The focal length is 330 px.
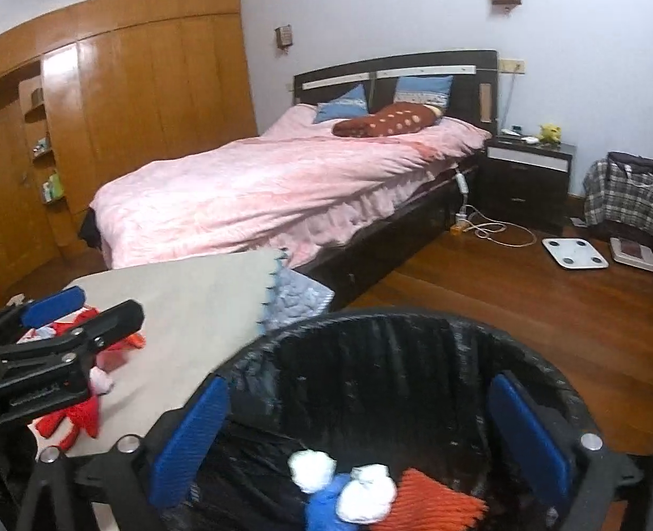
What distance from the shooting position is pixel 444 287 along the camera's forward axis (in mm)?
1229

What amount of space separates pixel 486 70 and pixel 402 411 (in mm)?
2099

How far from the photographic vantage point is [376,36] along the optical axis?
207.2 centimetres

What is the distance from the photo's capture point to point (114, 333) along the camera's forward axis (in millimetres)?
141

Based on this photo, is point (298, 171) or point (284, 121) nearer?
point (298, 171)

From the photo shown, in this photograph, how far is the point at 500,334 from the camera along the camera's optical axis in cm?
27.8

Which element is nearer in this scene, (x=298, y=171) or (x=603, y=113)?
(x=298, y=171)

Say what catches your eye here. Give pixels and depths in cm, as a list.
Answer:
- black-lined bin (412,328): 32.6 cm

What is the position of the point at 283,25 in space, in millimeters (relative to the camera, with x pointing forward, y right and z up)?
(2654, -503, 2456)

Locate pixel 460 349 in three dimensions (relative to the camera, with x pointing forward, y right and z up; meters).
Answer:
(0.295, 0.132, -0.083)

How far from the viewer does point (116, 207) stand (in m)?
0.966

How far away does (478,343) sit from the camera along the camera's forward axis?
28.6 centimetres

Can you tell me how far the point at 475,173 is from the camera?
1.656m

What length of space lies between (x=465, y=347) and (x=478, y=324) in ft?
0.092

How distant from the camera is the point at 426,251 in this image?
1.489m

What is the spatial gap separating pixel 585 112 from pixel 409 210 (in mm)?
1312

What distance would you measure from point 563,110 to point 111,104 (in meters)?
3.706

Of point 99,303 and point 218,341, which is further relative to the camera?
point 99,303
